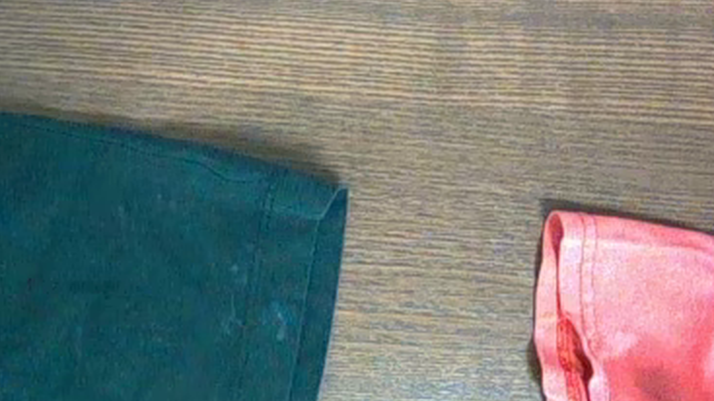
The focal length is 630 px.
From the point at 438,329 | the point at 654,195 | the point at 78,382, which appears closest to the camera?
the point at 78,382

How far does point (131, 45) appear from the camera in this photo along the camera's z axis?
0.260 metres

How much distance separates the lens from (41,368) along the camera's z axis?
0.232m

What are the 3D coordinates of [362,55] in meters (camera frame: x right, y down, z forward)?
(0.002, -0.062, 0.275)

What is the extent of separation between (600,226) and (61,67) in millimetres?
234

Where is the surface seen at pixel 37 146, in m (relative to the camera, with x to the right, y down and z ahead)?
(-0.127, -0.022, 0.243)

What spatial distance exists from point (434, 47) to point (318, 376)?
0.148 m

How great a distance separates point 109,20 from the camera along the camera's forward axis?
0.261 m

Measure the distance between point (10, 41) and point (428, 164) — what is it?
18.2 cm

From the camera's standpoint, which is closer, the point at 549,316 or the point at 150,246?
the point at 150,246

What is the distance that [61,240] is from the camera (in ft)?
0.786

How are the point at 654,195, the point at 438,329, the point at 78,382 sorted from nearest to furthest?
1. the point at 78,382
2. the point at 438,329
3. the point at 654,195

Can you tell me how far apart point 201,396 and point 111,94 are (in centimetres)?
12.8

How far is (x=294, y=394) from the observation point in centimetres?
24.6

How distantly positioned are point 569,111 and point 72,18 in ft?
0.707

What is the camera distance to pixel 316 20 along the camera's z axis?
275mm

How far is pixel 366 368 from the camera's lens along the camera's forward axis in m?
0.254

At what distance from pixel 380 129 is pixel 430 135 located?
0.072ft

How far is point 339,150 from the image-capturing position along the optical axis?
0.876ft

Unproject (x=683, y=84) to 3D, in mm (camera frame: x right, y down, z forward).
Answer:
(145, -51, 297)

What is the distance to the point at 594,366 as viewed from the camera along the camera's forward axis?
259 millimetres

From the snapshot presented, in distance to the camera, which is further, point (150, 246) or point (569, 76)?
point (569, 76)
